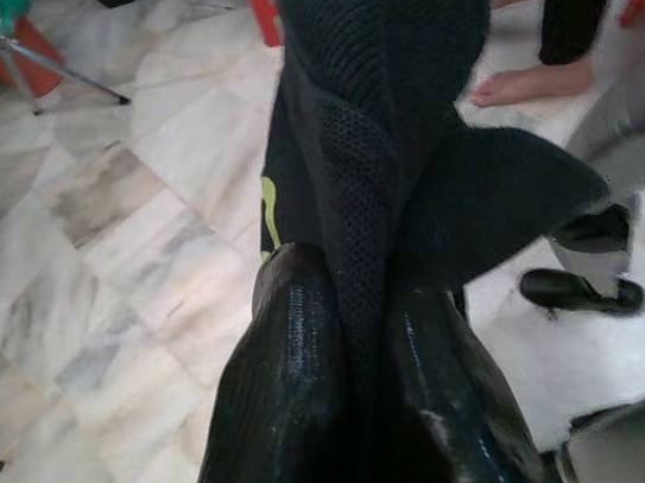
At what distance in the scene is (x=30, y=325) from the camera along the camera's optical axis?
1208 millimetres

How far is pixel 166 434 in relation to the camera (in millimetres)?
974

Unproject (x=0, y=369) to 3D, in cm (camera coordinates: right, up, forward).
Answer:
(-81.1, -32.3, 118.3)

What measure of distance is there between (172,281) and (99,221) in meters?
0.330

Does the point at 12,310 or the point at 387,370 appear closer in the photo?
the point at 387,370

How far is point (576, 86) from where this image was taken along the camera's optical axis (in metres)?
0.975

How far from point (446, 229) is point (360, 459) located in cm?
3.8

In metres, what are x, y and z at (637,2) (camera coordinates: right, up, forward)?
(0.666, 0.506, 1.020)

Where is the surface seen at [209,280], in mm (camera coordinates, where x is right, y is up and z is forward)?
(-257, -88, 1085)

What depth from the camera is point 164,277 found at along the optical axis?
3.709 feet

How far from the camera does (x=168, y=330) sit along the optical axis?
107.1 centimetres

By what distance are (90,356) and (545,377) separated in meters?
0.966

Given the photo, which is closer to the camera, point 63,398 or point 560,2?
point 560,2

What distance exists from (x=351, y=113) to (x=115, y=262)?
1247 mm

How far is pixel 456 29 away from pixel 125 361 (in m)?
1.145

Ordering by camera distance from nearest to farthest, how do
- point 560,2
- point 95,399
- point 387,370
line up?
point 387,370, point 560,2, point 95,399

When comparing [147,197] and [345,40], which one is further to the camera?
[147,197]

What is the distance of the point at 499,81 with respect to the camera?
1030 millimetres

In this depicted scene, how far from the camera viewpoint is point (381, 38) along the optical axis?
0.069 m

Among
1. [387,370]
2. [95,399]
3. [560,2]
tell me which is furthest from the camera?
[95,399]

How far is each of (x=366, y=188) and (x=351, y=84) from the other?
0.60 inches

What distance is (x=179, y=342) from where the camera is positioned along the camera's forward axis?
1050 millimetres

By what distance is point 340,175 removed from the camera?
0.068 metres
